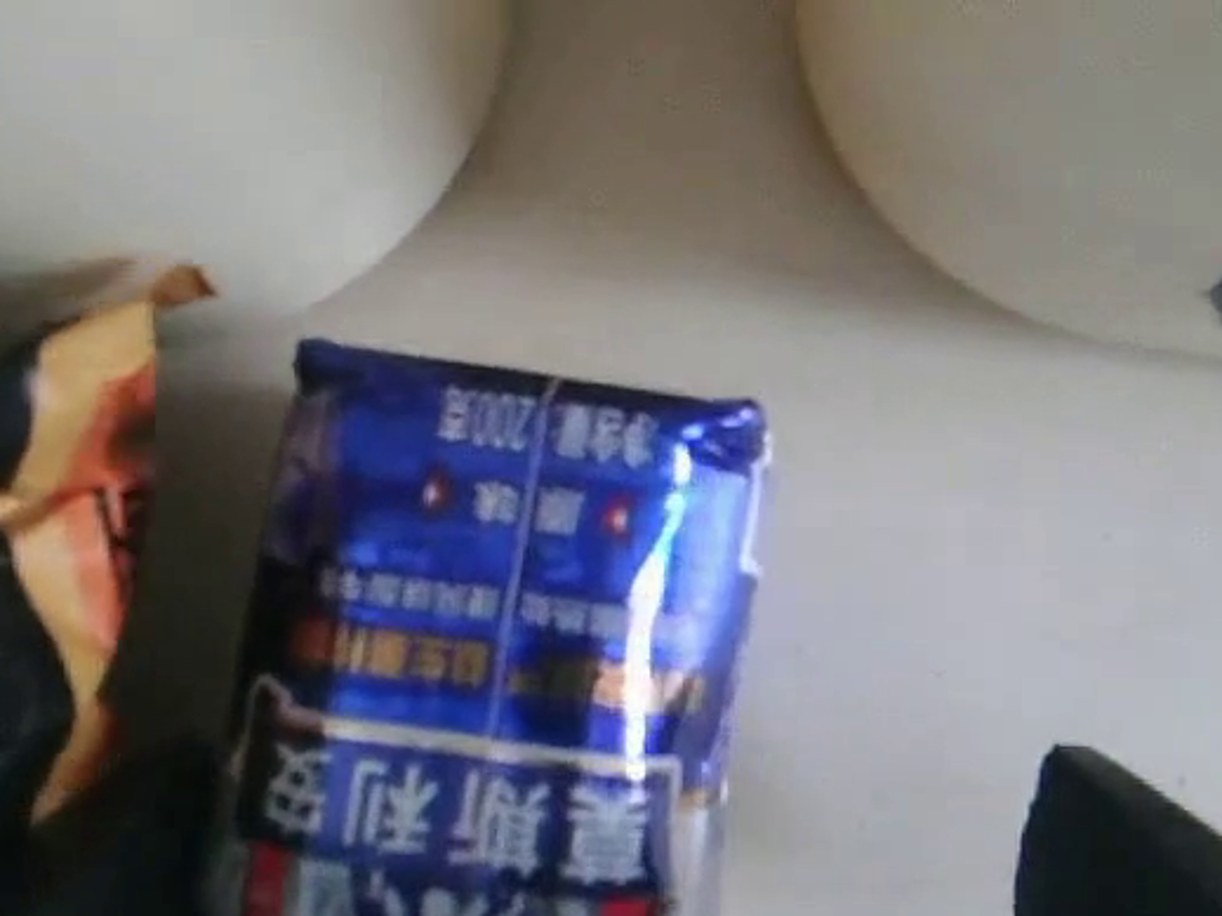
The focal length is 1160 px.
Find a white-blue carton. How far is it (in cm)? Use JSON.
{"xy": [493, 613], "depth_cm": 9.6}
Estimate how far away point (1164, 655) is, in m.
0.145
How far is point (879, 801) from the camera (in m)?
0.143
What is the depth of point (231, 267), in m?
0.126
